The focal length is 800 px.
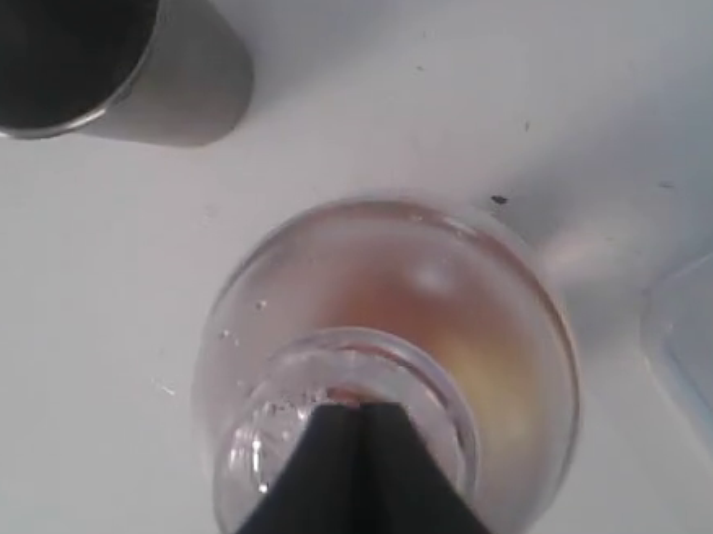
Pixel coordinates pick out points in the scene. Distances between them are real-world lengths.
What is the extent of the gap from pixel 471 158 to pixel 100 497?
22.5cm

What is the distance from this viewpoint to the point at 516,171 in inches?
13.26

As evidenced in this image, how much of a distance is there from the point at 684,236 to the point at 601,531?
122 mm

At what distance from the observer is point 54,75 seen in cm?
30.7

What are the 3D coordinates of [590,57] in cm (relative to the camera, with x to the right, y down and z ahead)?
(9.7, -8.7, 33.2)

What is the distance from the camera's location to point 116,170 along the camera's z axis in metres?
0.373

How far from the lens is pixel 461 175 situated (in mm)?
341

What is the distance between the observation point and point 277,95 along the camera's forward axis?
1.177 feet

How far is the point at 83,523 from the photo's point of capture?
0.369 metres

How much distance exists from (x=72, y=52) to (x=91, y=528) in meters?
0.210

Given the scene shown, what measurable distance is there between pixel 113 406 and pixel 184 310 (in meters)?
0.055

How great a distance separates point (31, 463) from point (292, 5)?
0.794ft

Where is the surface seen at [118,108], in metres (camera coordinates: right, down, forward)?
(-0.074, -0.049, 0.248)

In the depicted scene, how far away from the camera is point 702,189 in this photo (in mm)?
323

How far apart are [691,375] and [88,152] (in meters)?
0.280

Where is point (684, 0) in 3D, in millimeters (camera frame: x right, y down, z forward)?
(133, -108, 326)

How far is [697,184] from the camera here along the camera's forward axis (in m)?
0.323

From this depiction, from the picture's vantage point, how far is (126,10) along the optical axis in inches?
13.30
